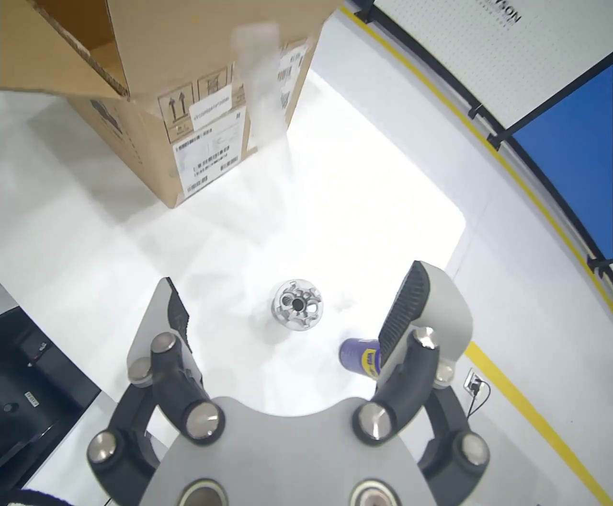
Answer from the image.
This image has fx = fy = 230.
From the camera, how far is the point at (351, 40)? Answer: 1.56 m
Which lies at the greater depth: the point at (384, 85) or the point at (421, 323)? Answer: The point at (384, 85)
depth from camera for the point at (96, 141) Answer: 0.30 m
